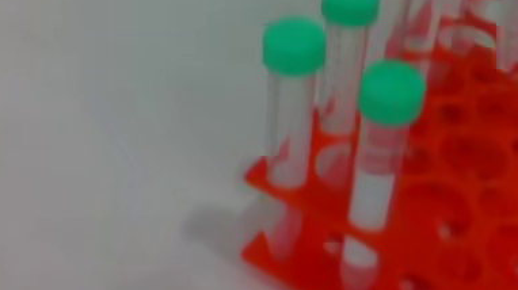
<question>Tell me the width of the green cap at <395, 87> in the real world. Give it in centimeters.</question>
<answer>1.9 cm or so.</answer>
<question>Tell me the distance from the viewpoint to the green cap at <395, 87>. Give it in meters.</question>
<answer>Around 0.252 m.</answer>
